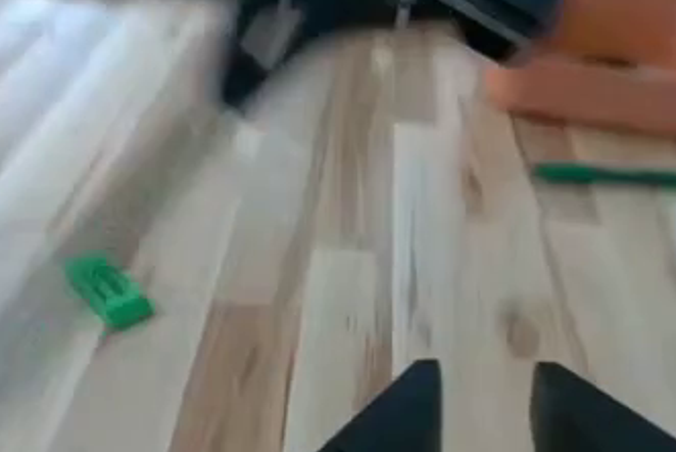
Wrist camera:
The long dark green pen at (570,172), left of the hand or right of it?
right
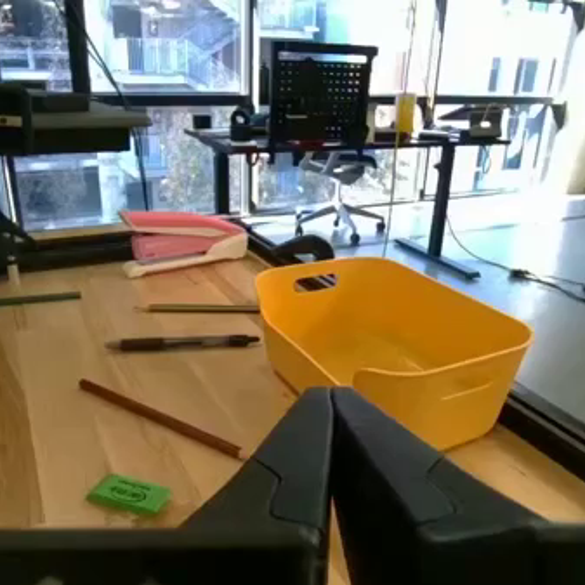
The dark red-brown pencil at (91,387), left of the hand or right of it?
left
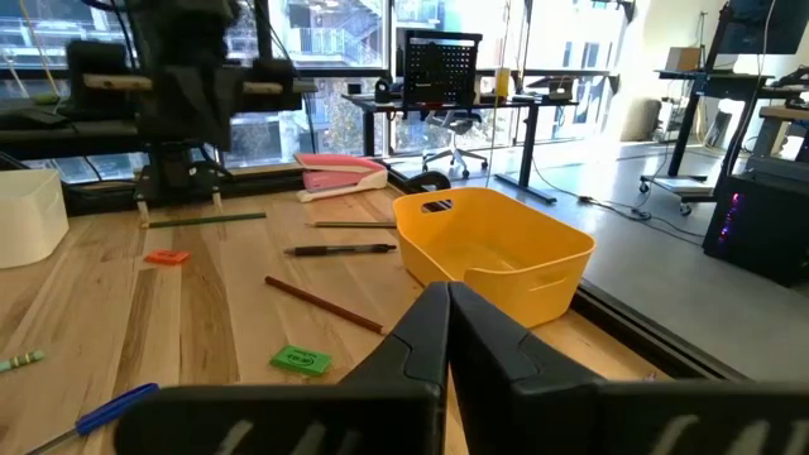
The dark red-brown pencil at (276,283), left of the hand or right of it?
left
